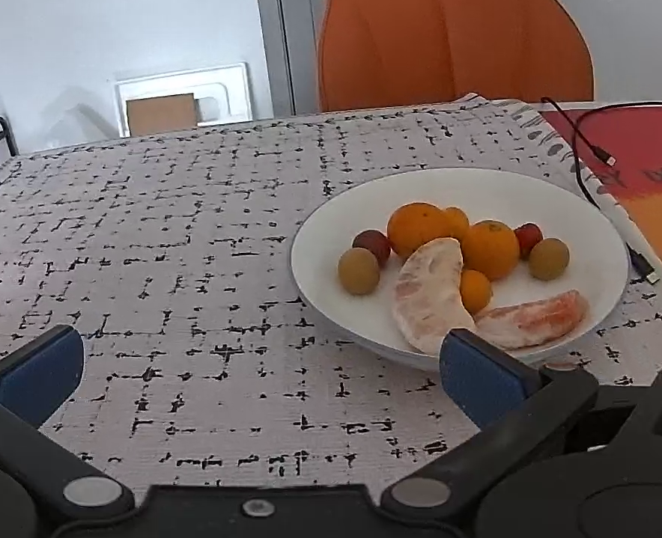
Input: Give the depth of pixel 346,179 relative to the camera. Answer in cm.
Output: Roughly 48.6 cm.
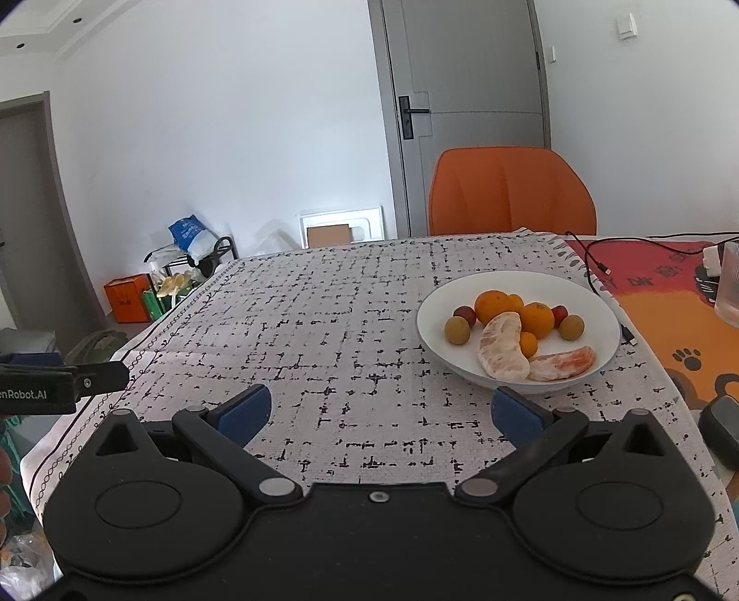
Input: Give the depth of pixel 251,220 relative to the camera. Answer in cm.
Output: Roughly 191.2 cm.
